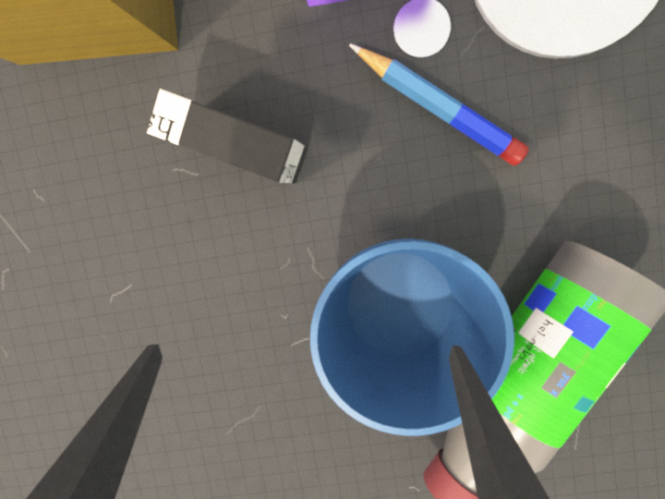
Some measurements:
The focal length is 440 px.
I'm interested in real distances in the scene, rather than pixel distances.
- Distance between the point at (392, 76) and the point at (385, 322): 11.6 centimetres
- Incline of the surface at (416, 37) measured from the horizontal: 0°
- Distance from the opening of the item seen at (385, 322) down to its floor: 5.3 centimetres
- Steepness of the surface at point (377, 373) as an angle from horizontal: 76°
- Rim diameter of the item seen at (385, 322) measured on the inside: 7.0 centimetres
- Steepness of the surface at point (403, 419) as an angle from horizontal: 88°
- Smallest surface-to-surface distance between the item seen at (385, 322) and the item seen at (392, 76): 5.2 centimetres
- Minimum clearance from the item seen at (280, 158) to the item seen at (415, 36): 6.2 centimetres
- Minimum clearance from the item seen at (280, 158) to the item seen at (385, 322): 4.1 centimetres
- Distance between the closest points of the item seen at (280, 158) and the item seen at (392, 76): 4.6 centimetres
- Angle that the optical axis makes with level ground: 81°
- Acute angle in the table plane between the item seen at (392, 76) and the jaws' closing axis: 33°
